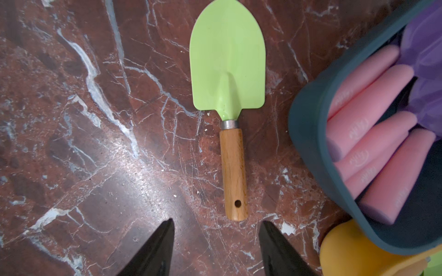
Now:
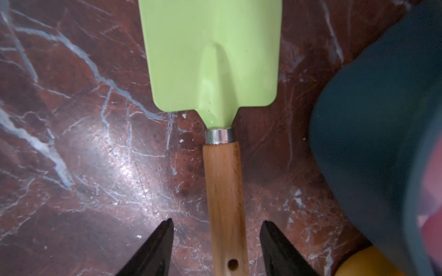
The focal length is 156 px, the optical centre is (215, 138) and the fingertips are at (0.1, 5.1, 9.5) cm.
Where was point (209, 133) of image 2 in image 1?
[223, 123]
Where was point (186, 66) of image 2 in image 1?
[211, 85]
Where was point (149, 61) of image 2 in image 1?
[192, 82]
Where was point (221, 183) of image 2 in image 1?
[230, 152]
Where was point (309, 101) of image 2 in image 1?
[287, 106]
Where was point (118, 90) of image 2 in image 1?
[171, 98]
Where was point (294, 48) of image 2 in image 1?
[275, 74]
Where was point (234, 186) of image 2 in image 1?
[238, 154]
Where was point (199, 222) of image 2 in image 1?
[215, 188]
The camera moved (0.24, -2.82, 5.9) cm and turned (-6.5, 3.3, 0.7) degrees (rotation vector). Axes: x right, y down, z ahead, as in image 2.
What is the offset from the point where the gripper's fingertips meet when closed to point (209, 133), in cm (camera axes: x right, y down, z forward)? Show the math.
In image 1: (223, 123)
Lens distortion: small
Corrected for the turn = (223, 123) rotated by (6.5, -3.3, -0.7) degrees = (214, 105)
Parallax in y = 105 − 133 = -28 px
Pixels from centre = 105 − 138 = -33 px
Depth = (focal length × move down − pixels from centre × move ahead) ÷ parallax = (156 × (-2.82) − (-33) × 5.9) ÷ (-28) = (-439.92 − (-194.7)) ÷ (-28) = -245.22 ÷ (-28) = 8.8 cm
Right of the camera = (x − centre x) × depth ÷ focal length = (209 − 215) × 8.8 ÷ 156 = -0.3 cm
Down from the camera = (y − centre y) × depth ÷ focal length = (133 − 138) × 8.8 ÷ 156 = -0.3 cm
Offset = (right, down, depth) − fingertips = (-0.3, -0.3, 8.8) − (0.1, 5.1, 9.5) = (-0.4, -5.4, -0.7) cm
Between the fingers? no
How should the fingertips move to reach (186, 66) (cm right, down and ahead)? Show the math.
In image 1: (211, 85)
Lens distortion: small
Corrected for the turn = (211, 85) rotated by (6.5, -3.3, -0.7) degrees = (201, 64)
Parallax in x = 201 − 186 = 15 px
Pixels from centre = 201 − 215 = -14 px
Depth = (focal length × move right − pixels from centre × move ahead) ÷ parallax = (156 × 0.24 − (-14) × 5.9) ÷ 15 = (37.44 − (-82.6)) ÷ 15 = 120.04 ÷ 15 = 8.0 cm
Right of the camera ≈ -1.5 cm
Down from the camera ≈ -3.5 cm
Offset = (right, down, depth) − fingertips = (-1.5, -3.5, 8.0) − (0.1, 5.1, 9.5) = (-1.6, -8.6, -1.5) cm
Between the fingers? no
